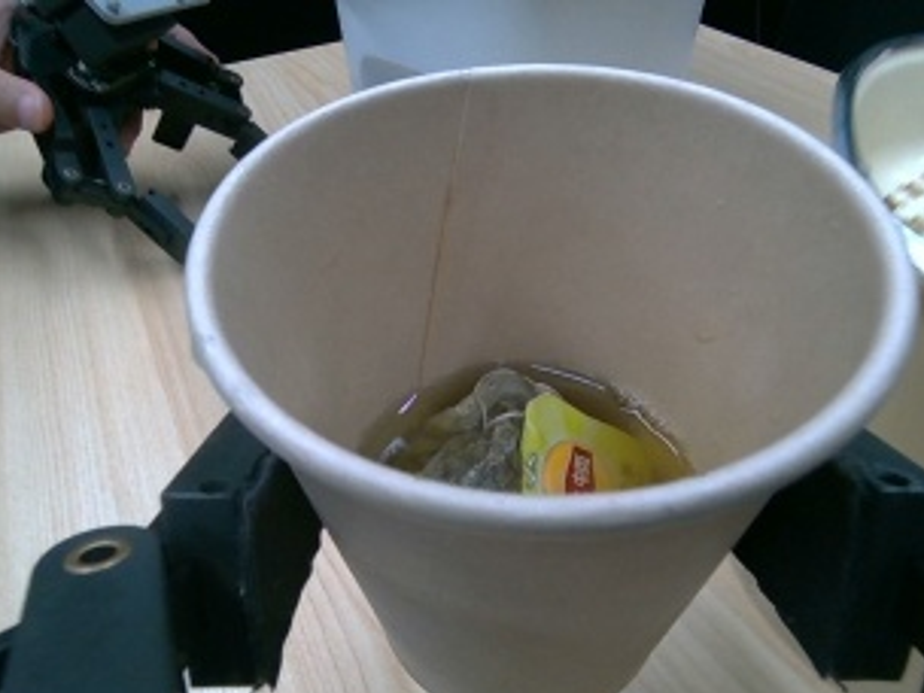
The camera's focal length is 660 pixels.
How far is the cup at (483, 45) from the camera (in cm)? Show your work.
Real size: about 17.9 cm
Edges: (344, 45), (691, 45)
Size in pixels = 691 - 344 = 347 px
Depth = focal length * real size / size in pixels = 660 * 17.9 / 347 = 34.0 cm
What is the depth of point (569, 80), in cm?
9.0
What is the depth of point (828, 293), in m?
0.07
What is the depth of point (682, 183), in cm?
9.0
